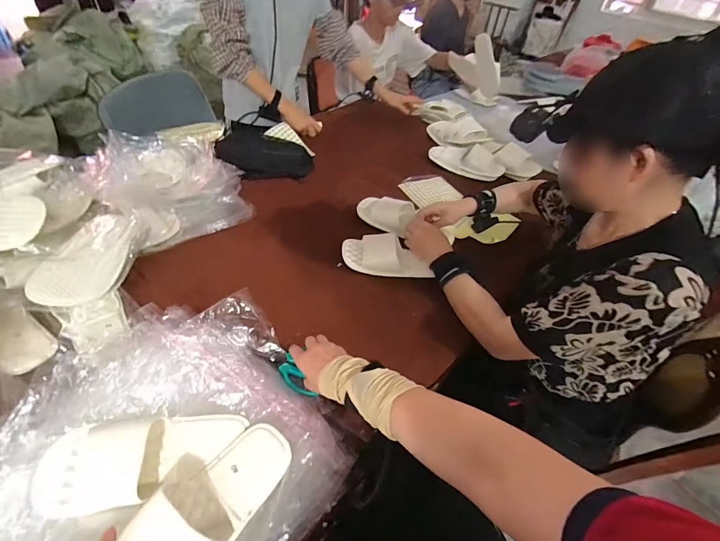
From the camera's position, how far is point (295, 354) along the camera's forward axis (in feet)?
1.881

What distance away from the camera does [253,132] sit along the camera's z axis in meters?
1.164

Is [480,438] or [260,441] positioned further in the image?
[260,441]

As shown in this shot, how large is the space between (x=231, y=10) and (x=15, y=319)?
92.6cm

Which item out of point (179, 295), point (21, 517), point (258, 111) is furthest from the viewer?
point (258, 111)

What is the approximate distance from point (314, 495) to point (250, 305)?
31.2 cm

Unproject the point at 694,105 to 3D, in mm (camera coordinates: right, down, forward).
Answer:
(449, -222, 478)

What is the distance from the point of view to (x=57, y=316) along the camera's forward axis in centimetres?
61.7

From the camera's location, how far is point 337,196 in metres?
1.140

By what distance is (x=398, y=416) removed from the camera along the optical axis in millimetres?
406

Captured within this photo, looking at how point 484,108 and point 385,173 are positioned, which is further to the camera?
point 484,108

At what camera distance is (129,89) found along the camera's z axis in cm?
135.0

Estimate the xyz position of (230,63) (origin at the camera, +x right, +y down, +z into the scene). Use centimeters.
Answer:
(-38.3, -61.1, 105.1)

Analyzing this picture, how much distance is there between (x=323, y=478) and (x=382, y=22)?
5.939ft

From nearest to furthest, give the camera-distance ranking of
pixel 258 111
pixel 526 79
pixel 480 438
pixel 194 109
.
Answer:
pixel 480 438
pixel 258 111
pixel 194 109
pixel 526 79

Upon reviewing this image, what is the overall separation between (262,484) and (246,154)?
0.898 m

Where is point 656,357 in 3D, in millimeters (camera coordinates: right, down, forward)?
(516, 152, 620)

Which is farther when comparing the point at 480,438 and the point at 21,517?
the point at 21,517

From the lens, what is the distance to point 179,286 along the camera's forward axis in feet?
2.361

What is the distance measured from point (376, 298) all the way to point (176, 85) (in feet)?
4.599

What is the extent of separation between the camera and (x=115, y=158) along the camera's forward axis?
93.0 cm

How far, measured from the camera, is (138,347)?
19.95 inches

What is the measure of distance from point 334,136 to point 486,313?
0.853m
